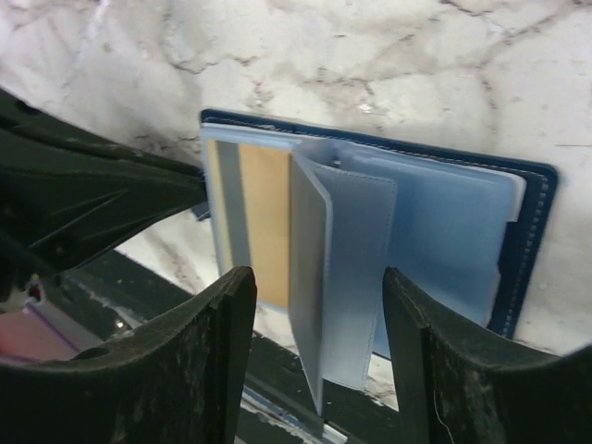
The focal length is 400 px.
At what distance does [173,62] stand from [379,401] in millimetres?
204

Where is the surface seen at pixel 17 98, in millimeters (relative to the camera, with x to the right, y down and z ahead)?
(-117, -52, 179)

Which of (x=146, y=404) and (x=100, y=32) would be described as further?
(x=100, y=32)

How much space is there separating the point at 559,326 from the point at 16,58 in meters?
0.350

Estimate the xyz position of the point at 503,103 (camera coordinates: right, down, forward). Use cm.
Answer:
(6.7, -3.8, 12.3)

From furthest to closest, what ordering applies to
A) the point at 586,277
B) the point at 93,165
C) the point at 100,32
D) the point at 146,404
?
1. the point at 100,32
2. the point at 93,165
3. the point at 586,277
4. the point at 146,404

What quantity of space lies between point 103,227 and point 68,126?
0.160 feet

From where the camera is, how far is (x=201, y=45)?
186 mm

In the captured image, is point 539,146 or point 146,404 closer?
point 146,404

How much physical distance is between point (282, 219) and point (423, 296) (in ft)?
0.291

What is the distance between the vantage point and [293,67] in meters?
0.162

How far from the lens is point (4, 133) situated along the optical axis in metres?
0.163

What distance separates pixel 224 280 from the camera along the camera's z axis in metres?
0.129

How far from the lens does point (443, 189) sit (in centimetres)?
13.6

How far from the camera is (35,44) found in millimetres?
263

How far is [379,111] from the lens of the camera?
0.148m

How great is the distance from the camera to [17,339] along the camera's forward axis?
1.894 ft
